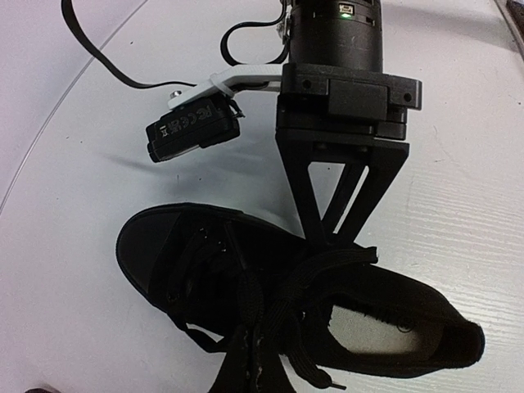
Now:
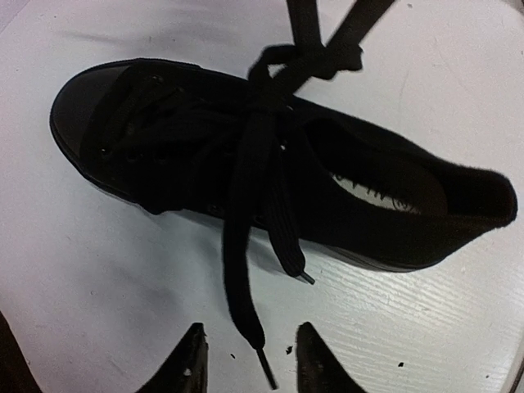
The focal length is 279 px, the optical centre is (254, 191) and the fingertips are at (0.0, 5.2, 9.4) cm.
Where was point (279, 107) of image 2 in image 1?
[297, 295]
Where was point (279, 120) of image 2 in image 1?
[297, 302]
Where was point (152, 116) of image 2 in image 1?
[206, 275]
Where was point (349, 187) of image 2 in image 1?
[359, 320]
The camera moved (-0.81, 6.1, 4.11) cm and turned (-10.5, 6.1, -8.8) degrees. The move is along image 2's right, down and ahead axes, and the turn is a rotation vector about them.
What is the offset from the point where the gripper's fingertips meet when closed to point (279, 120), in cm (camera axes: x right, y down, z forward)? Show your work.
Match in image 1: (297, 302)
Lens distortion: too large to triangulate
Depth ≈ 10.0 cm
Right of the camera = (x - centre x) * depth / focal length = (279 - 254) * 10.0 / 279 = 0.9 cm
Down from the camera = (y - centre y) * depth / focal length = (120 - 191) * 10.0 / 279 = -2.5 cm
Offset = (right, down, depth) - fingertips = (0.9, -2.5, 10.0) - (0.0, 5.2, 9.4) = (0.9, -7.7, 0.6) cm
Between the fingers? no
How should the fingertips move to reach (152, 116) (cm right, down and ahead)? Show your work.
Match in image 1: (206, 275)
Lens distortion: too large to triangulate
Depth ≈ 12.2 cm
Right of the camera ≈ -4.8 cm
Down from the camera ≈ -3.5 cm
Offset = (right, down, depth) - fingertips = (-4.8, -3.5, 12.2) - (0.0, 5.2, 9.4) = (-4.8, -8.7, 2.8) cm
Between the fingers? no
